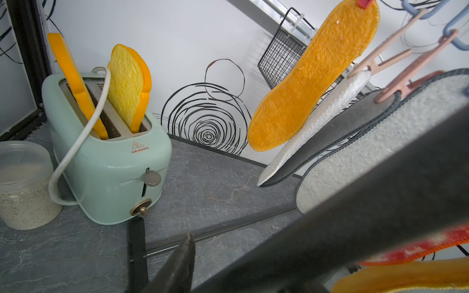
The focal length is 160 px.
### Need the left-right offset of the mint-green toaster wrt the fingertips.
6.2 in to the left

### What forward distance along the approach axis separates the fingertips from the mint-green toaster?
4.6 in

